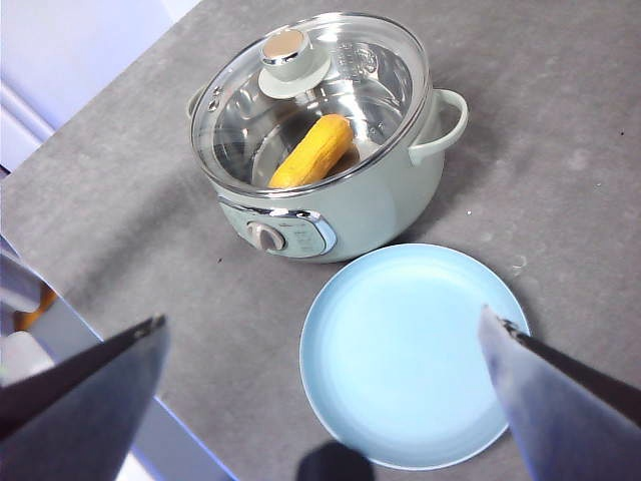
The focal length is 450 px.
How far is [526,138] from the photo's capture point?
0.505m

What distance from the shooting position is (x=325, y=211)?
0.395 m

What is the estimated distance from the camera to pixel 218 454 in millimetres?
418

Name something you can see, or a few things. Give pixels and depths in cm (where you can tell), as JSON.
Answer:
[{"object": "corn", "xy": [310, 150], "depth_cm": 46.5}, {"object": "glass lid", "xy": [310, 94]}]

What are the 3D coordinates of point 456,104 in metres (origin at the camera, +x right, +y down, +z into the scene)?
(0.112, -0.118, 0.398)

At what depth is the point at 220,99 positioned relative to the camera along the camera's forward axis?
483 mm

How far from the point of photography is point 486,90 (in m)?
0.561

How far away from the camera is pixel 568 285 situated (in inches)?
16.05

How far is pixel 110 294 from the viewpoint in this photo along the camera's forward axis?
56.1 centimetres

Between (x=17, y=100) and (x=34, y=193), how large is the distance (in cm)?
83.3

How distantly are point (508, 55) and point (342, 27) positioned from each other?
245mm

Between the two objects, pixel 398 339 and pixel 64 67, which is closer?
pixel 398 339

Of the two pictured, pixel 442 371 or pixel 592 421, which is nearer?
pixel 592 421

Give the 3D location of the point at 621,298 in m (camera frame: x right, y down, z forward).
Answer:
(0.251, 0.051, 0.389)

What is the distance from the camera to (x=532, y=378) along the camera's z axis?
10.6cm

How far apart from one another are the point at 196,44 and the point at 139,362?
2.741ft

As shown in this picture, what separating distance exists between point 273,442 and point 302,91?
32.1 centimetres

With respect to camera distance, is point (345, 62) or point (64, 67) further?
point (64, 67)
